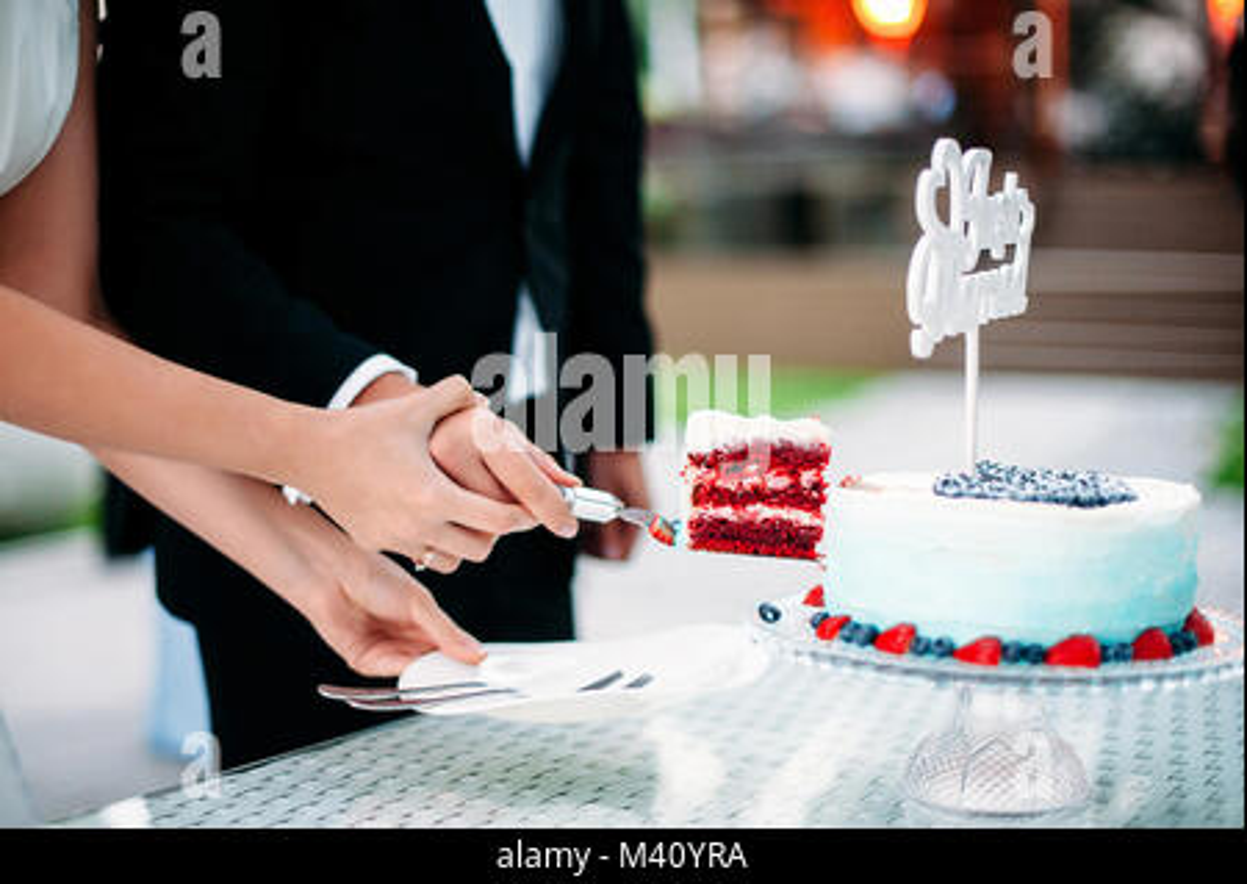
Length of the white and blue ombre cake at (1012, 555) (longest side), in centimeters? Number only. 21.8
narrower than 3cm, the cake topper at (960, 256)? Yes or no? no
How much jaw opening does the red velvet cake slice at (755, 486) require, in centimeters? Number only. 9.6
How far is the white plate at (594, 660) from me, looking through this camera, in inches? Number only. 55.5
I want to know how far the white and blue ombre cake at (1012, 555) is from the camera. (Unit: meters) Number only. 1.347
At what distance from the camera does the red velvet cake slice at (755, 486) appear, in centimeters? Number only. 143.9
